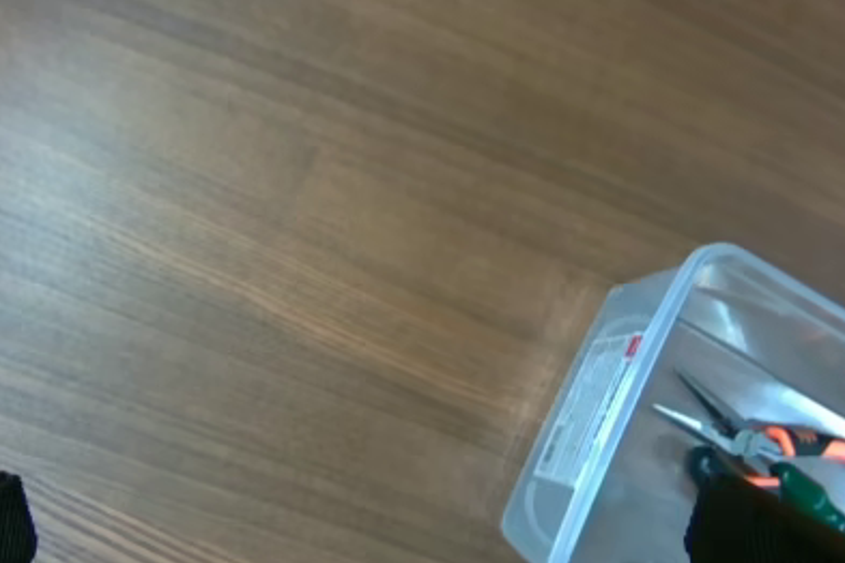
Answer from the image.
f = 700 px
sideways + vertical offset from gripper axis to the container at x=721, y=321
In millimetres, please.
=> 216mm to the right / 148mm down
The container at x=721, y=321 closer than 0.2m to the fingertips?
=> no
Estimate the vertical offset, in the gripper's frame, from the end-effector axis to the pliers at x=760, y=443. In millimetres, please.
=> 207mm down
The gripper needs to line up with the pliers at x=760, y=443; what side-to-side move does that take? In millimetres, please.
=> 233mm to the right
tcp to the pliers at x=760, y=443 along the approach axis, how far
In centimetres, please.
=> 25cm
